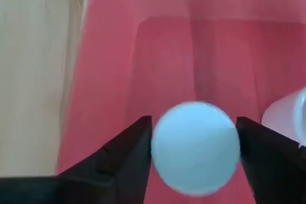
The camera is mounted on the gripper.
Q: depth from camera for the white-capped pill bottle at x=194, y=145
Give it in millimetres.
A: Somewhere near 95 mm.
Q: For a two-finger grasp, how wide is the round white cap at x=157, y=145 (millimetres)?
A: About 35 mm across.
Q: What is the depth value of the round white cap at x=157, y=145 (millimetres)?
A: Close to 95 mm.
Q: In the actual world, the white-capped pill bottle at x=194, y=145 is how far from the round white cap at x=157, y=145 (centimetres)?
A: Roughly 1.5 cm.
